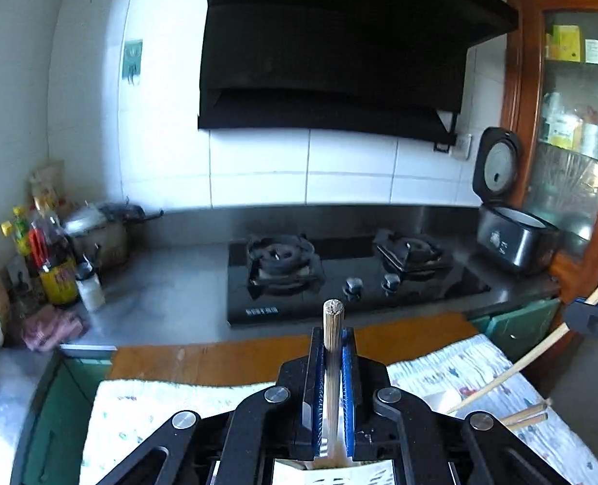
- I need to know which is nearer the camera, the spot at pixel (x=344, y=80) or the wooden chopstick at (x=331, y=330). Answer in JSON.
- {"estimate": "wooden chopstick at (x=331, y=330)"}
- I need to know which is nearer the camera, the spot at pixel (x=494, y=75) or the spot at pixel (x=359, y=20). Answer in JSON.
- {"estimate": "spot at pixel (x=359, y=20)"}
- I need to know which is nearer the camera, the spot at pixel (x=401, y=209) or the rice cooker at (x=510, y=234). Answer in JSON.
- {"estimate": "rice cooker at (x=510, y=234)"}
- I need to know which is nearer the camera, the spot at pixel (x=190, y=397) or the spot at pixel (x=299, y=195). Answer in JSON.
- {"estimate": "spot at pixel (x=190, y=397)"}
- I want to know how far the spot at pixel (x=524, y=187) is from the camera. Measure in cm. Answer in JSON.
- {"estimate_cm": 97.5}
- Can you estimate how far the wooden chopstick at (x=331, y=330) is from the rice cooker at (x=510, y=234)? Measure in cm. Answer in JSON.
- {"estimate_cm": 98.7}
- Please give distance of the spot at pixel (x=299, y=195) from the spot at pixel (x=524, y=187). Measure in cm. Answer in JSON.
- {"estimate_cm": 93.5}
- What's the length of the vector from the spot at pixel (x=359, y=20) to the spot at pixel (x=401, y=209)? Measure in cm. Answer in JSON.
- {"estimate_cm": 71.3}
